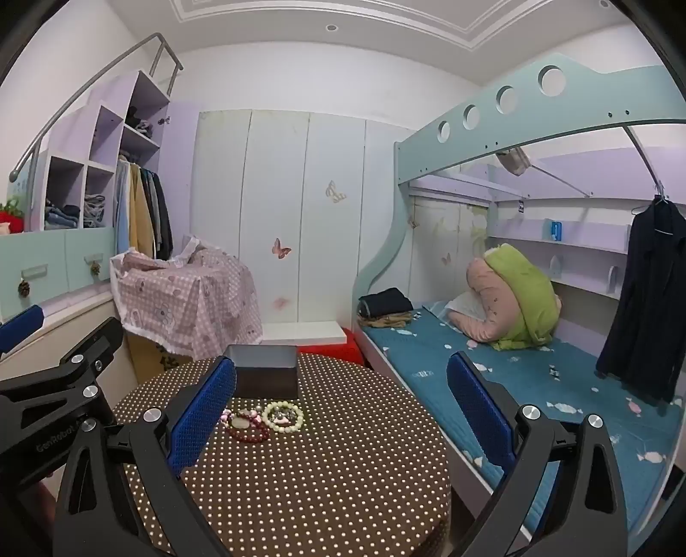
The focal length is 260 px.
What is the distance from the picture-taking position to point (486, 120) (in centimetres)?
79.2

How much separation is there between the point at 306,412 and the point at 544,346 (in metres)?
1.552

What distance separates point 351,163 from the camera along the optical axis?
169.9 centimetres

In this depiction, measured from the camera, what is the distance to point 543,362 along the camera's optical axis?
1.044 meters

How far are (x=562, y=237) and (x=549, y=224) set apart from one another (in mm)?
129

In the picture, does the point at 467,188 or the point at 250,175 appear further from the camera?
the point at 467,188

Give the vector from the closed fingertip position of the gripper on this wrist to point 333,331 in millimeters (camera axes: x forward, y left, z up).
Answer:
(1530, 30, -254)

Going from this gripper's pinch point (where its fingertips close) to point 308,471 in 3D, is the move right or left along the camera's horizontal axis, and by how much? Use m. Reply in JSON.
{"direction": "left", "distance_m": 0.040}

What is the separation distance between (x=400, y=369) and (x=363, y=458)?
2.862 ft

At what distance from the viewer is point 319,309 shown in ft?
6.059

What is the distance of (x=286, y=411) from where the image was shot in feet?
1.327

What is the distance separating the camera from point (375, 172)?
5.709 ft

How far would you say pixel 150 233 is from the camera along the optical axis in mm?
1158

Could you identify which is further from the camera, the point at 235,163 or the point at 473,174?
the point at 473,174

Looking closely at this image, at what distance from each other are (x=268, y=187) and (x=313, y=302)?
84.2 centimetres

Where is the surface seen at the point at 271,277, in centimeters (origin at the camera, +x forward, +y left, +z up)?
(174.0, 44.3, 5.0)

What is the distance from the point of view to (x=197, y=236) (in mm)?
1570

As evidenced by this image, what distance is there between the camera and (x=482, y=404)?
0.078 metres

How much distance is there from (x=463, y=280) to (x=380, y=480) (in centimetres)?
203.2

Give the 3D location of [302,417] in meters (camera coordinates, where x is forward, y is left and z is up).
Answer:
(0.391, 0.058, -0.216)

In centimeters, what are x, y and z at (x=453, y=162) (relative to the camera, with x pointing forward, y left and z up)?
(108.0, -54.9, 58.6)

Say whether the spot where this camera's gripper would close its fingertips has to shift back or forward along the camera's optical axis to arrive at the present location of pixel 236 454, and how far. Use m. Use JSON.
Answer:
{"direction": "forward", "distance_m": 0.167}

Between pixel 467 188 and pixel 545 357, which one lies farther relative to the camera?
pixel 467 188

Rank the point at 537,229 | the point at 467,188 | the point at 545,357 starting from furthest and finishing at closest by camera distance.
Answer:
1. the point at 467,188
2. the point at 537,229
3. the point at 545,357

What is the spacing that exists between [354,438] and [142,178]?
1.563 meters

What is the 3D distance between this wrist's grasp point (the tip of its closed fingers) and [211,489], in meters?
0.283

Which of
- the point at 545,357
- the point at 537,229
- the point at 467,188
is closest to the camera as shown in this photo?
the point at 545,357
